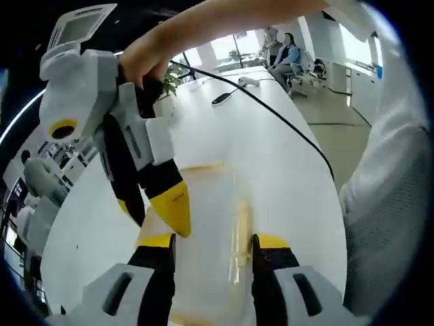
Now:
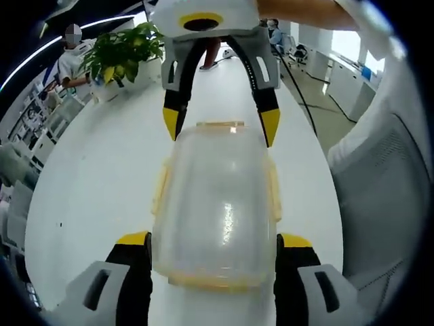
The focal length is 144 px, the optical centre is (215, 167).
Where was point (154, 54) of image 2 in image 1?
[165, 92]
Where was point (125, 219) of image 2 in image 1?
[125, 258]
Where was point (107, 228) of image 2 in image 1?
[111, 261]
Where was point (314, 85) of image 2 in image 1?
[338, 100]
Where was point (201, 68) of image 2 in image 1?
[213, 103]
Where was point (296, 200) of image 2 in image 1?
hidden
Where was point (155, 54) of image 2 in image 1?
[166, 92]
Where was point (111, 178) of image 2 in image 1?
[119, 219]
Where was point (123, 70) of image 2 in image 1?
hidden
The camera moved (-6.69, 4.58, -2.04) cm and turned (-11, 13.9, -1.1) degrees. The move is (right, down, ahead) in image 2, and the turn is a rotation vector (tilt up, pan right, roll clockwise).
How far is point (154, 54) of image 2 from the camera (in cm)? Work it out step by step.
Same point in image 1: (165, 92)
Lens distortion: too large to triangulate
Depth ≈ 39.3 cm
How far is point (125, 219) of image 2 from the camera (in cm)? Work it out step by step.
Same point in image 1: (125, 258)
Lens distortion: too large to triangulate
Depth ≈ 19.0 cm
